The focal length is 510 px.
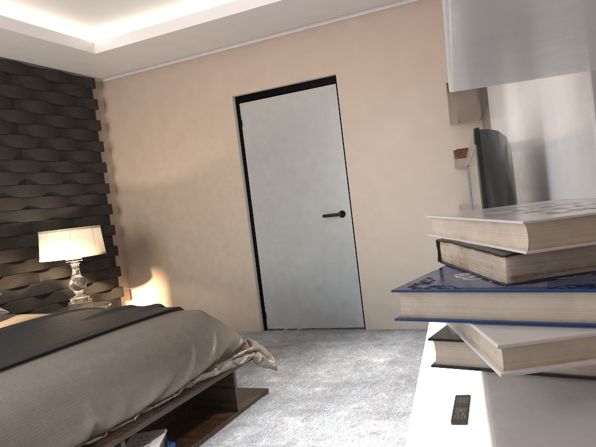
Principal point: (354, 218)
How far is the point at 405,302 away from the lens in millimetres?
409

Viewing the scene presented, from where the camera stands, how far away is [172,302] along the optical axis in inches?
194

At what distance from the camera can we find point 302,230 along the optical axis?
14.4 ft

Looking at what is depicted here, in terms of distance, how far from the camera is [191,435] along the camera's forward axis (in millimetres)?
2503

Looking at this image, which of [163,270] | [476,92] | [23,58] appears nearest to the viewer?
[476,92]

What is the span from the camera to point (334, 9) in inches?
150

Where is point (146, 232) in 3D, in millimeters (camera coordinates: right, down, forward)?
(-2011, 137, 4965)

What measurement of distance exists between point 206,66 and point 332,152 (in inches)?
56.2

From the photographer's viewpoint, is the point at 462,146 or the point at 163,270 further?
the point at 163,270

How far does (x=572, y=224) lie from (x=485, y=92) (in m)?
2.40

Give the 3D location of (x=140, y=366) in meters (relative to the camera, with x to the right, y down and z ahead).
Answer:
(-0.93, 0.64, 2.22)

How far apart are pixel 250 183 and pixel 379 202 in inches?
48.8

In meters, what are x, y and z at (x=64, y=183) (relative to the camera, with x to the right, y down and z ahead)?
(-2.53, -0.31, 4.47)

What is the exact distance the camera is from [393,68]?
3.95 metres

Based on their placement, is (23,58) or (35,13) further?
(23,58)

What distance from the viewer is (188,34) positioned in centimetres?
399

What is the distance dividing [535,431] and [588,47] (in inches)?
16.4

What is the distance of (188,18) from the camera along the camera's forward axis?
3.83 m

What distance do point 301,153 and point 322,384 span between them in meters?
2.03

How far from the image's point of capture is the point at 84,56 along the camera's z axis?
166 inches

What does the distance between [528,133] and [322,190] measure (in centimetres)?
311

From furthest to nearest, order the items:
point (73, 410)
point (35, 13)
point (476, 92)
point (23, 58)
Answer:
1. point (23, 58)
2. point (35, 13)
3. point (476, 92)
4. point (73, 410)
